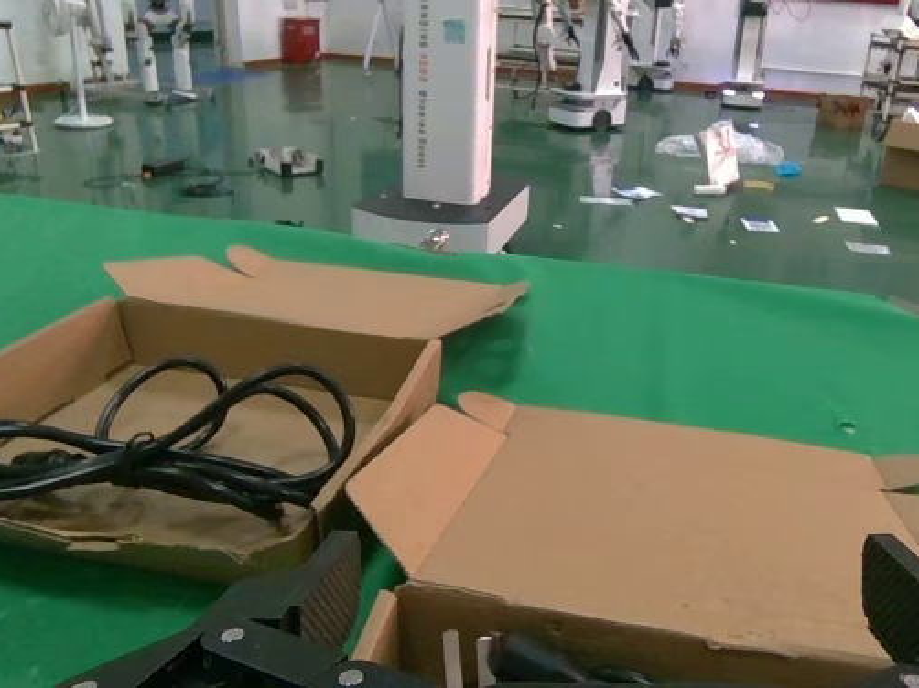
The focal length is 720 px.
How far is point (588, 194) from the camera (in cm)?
395.7
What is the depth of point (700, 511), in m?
0.391
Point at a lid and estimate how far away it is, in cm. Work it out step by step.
Pixel: (343, 299)
Endpoints: (105, 265), (494, 314)
Apparent span = √((494 − 105)² + (314 − 265)²) = 392 px
Physical span ≈ 30.9 cm
Distance from the camera = focal length × physical span / apparent span = 720 × 30.9 / 392 = 56.8 cm
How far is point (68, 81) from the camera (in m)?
5.310
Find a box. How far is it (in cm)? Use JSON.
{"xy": [367, 326], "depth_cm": 52.4}
